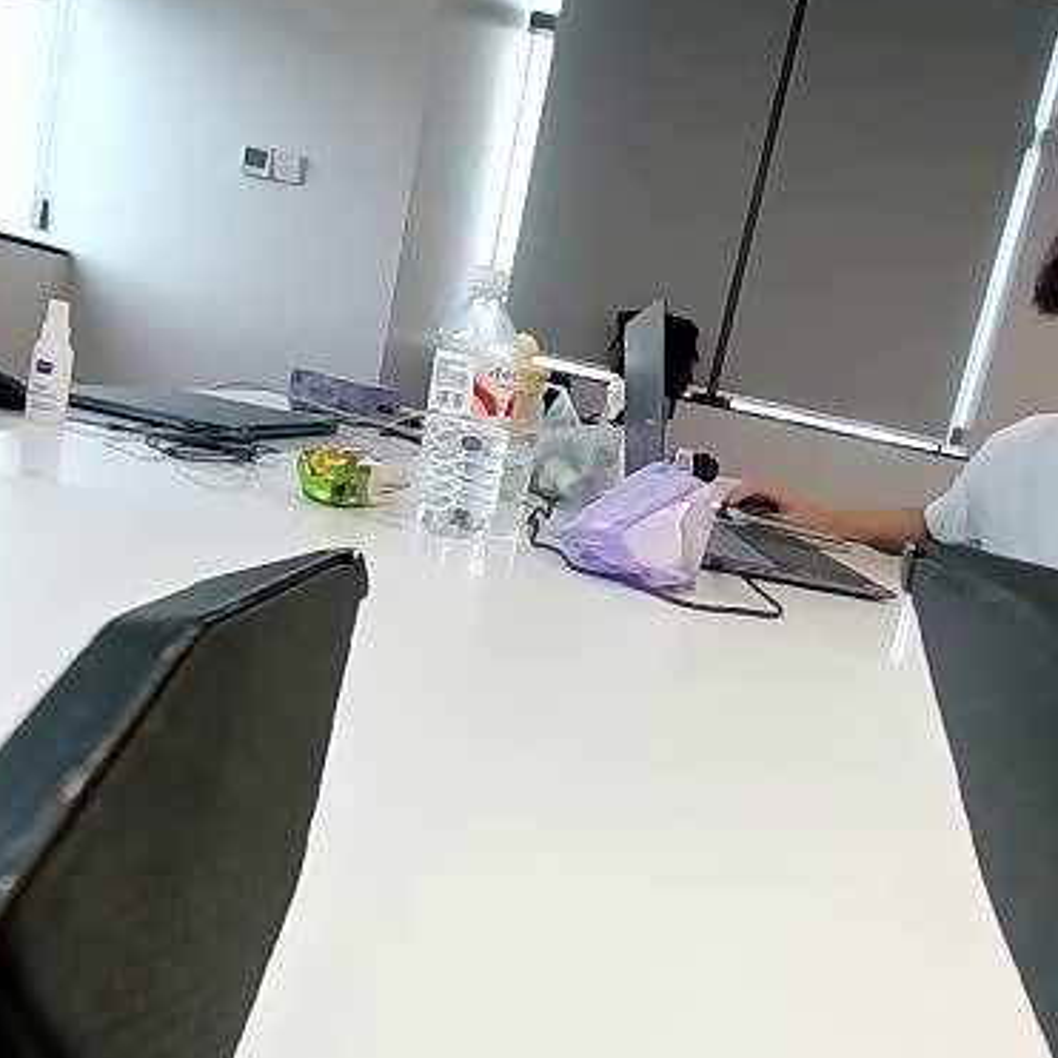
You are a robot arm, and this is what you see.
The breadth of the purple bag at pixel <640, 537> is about 10 cm.
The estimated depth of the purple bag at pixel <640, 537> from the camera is 66 cm.
